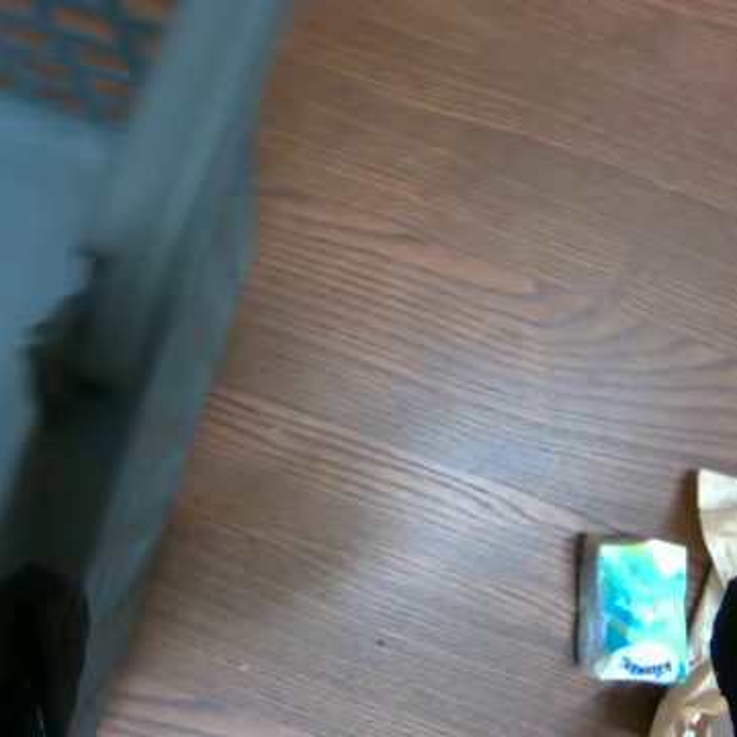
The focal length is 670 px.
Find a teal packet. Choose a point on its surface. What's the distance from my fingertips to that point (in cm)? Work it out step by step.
Where the fingertips would meet: at (387, 606), depth ≈ 9.5 cm
Teal packet: at (633, 570), depth ≈ 35.2 cm
Ahead = object depth - fingertip depth = 35.2 - 9.5 = 25.7 cm
Right of the fingertips ≈ 12.8 cm
Down from the fingertips ≈ 7.2 cm
Straight-line distance = sqrt(ahead^2 + right^2 + down^2) = sqrt(25.7^2 + 12.8^2 + 7.2^2) = 29.6 cm
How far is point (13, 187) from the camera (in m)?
0.351
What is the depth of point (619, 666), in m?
0.347
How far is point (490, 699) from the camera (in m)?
0.367
